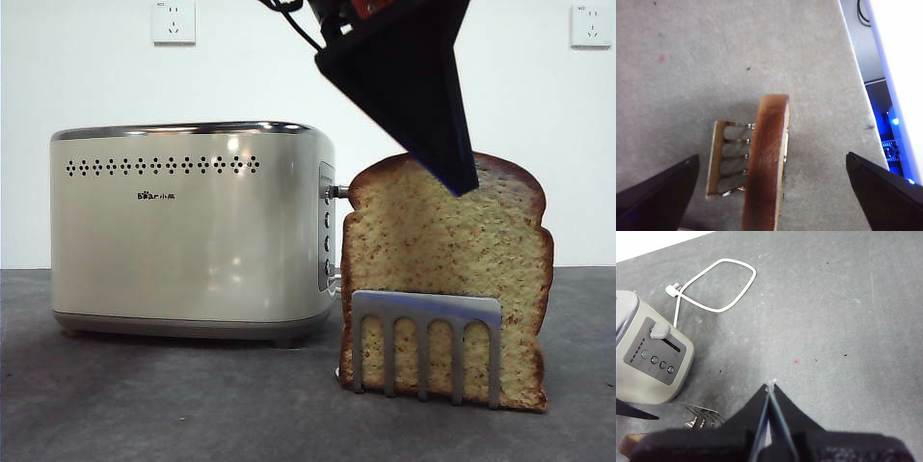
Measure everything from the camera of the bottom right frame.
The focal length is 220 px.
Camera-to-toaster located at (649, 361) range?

About 356 millimeters.

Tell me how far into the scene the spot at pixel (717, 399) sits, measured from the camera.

The spot at pixel (717, 399) sits about 415 millimeters away.

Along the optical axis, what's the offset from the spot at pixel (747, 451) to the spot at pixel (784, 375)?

338 millimeters, approximately.

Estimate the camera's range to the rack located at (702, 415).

It's roughly 404 millimeters from the lens.

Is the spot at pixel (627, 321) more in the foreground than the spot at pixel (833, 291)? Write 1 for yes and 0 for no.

1

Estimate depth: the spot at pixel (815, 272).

I'd estimate 503 millimeters.

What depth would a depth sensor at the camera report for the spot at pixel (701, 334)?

About 511 millimeters.

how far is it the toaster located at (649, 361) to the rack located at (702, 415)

My estimate is 135 millimeters.

